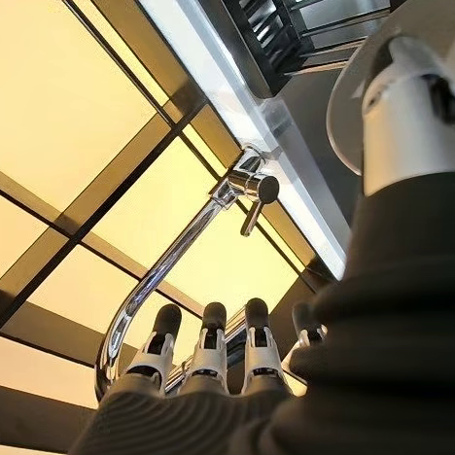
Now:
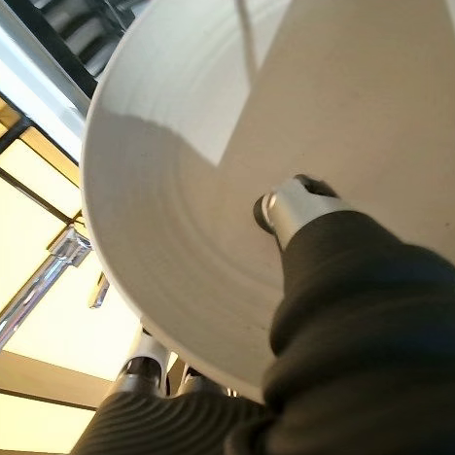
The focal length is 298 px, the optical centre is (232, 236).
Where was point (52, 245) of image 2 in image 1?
[212, 191]
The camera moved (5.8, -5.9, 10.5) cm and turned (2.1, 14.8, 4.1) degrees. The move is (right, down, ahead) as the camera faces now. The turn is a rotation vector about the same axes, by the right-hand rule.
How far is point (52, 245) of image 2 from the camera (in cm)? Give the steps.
Same point in image 1: (212, 191)
Lens distortion: small
Corrected for the turn = (212, 191) rotated by (-2.1, -14.8, -4.1) degrees = (129, 205)
Shift in x = 129 - 52 = 77 px
Pixels from centre = 129 - 232 = -103 px
Depth = (focal length * move right - pixels from centre * move ahead) / shift = (298 * 5.8 - (-103) * 10.5) / 77 = (1728.4 - (-1081.5)) / 77 = 2809.9 / 77 = 36.5 cm
